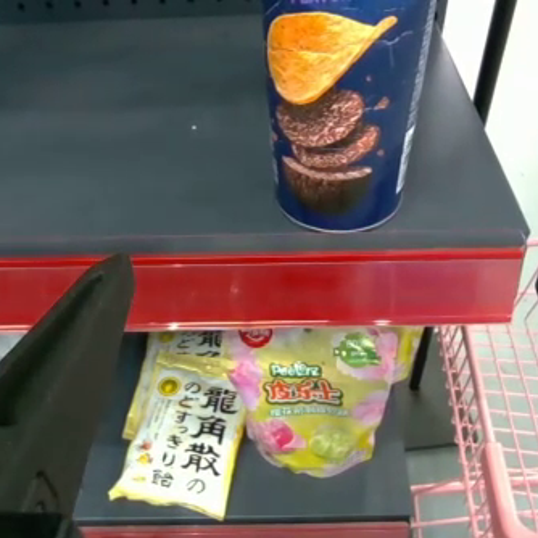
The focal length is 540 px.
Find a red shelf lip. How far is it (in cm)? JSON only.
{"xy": [379, 287], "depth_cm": 26.9}
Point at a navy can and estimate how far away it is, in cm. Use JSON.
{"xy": [347, 45], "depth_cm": 19.9}
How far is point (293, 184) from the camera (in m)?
0.253
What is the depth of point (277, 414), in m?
0.561
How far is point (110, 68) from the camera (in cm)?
41.6
